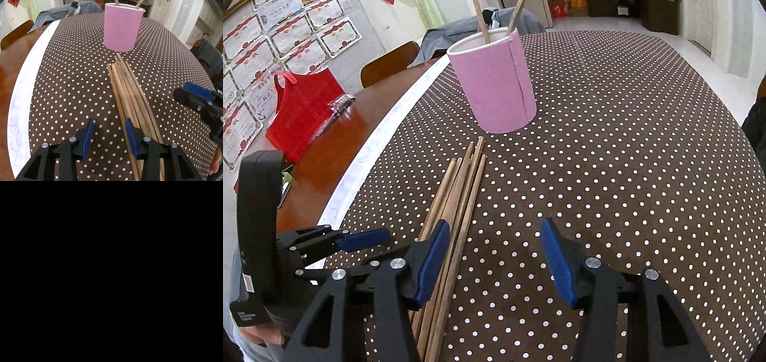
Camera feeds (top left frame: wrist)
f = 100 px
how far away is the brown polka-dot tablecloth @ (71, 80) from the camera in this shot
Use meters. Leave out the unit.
0.157
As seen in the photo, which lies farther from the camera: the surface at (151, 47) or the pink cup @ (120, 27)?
surface at (151, 47)
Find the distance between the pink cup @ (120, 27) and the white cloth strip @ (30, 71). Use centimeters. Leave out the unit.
22.0
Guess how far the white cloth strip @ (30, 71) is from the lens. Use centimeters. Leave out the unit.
16.3
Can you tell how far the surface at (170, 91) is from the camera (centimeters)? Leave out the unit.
16.3
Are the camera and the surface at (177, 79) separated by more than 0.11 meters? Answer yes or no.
yes
